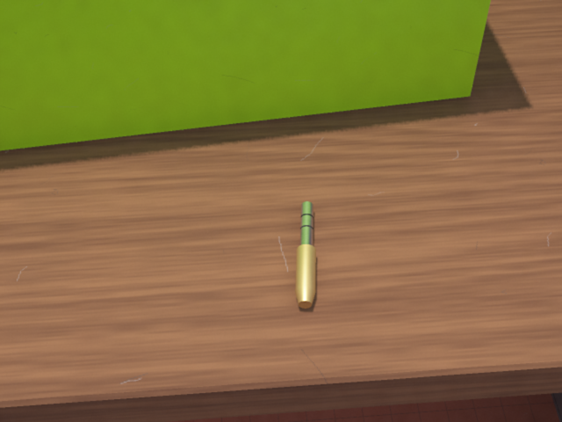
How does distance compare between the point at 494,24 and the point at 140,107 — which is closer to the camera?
the point at 140,107

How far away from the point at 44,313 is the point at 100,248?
0.144 feet

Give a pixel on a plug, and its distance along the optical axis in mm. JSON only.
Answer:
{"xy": [306, 258], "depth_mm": 411}

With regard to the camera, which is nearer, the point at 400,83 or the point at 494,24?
the point at 400,83

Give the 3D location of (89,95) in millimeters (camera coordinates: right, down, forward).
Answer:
(-101, -61, 451)

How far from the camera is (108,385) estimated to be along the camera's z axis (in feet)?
1.238

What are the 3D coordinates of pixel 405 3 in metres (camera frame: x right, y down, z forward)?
(0.064, -0.106, 0.440)

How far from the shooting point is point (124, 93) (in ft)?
1.490

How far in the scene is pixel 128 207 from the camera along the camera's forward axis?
1.460ft

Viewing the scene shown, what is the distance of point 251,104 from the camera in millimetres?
474

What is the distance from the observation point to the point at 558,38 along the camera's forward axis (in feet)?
1.755

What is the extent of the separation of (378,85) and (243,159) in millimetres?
87

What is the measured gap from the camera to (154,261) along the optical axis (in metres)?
0.422

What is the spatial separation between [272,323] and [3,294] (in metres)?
0.130

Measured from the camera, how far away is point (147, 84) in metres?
0.452

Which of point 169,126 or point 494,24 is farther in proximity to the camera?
point 494,24

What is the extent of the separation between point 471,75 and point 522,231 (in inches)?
4.02

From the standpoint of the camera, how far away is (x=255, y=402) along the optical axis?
1.270 feet
